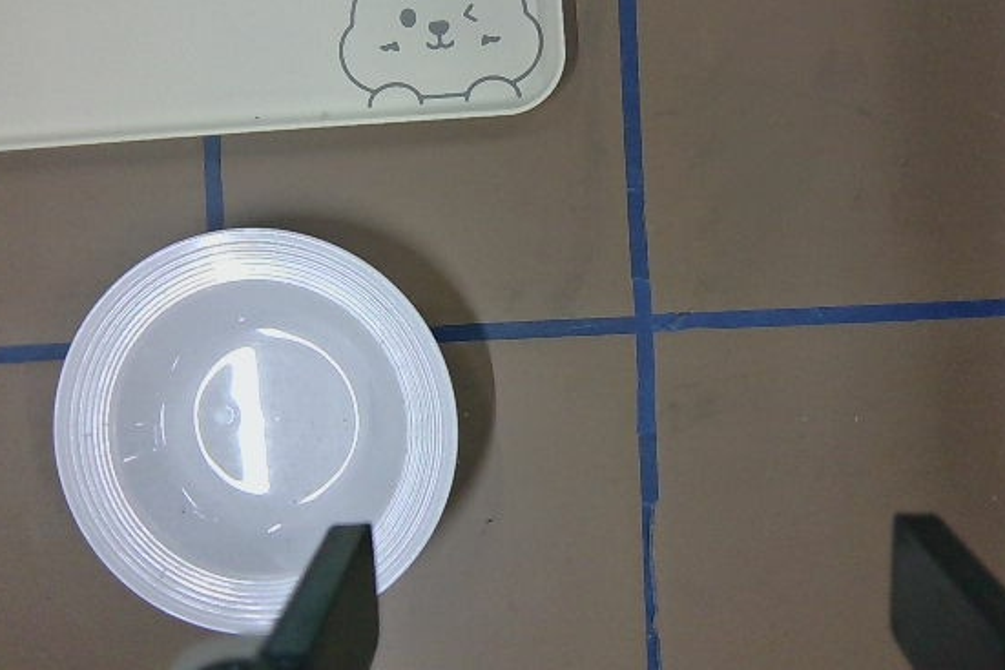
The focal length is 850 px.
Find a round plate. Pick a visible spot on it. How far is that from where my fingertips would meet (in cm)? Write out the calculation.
Where the fingertips would meet: pixel (627, 537), depth: about 16.0 cm
Round plate: pixel (256, 400), depth: about 48.5 cm
Forward = object depth - fingertip depth = 48.5 - 16.0 = 32.5 cm
Right of the fingertips: about -18.9 cm
Down from the fingertips: about 3.9 cm
Straight-line distance = sqrt(forward^2 + right^2 + down^2) = sqrt(32.5^2 + (-18.9)^2 + 3.9^2) = 37.8 cm
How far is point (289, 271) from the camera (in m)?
0.461
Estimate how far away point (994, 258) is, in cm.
47.4
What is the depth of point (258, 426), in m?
0.486
